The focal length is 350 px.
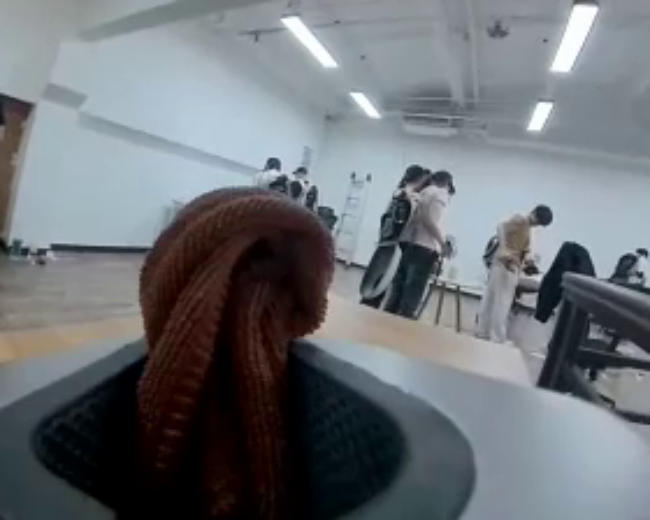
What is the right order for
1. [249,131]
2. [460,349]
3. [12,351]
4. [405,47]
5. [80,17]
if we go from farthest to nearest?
1. [249,131]
2. [405,47]
3. [80,17]
4. [460,349]
5. [12,351]

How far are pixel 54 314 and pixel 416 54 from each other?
519.5 cm

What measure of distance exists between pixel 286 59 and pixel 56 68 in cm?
364.1

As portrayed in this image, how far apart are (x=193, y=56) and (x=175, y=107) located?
789mm

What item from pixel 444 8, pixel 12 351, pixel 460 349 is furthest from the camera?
pixel 444 8

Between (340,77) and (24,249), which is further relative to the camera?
(340,77)

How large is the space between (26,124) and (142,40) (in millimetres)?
1738

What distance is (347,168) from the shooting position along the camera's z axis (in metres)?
7.181

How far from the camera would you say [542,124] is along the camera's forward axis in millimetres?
4700

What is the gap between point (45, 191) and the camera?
2873mm

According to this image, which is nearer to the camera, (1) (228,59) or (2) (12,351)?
(2) (12,351)

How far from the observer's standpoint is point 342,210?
7.281m

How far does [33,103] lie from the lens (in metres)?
2.438

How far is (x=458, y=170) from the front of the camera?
6314 mm

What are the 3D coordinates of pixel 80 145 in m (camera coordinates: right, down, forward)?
(-2.641, -1.157, 3.076)

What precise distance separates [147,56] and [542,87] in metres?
5.584

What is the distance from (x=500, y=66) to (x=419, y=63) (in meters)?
1.145

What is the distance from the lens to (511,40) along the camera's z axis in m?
3.752

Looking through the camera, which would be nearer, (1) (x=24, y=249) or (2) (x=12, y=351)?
(2) (x=12, y=351)

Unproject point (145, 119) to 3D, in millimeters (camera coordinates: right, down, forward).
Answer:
(-2150, -1656, 3650)

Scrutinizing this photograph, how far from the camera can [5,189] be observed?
251.0 centimetres

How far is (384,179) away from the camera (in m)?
6.887

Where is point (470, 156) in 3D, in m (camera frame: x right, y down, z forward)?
(2.640, -1.702, 6.208)
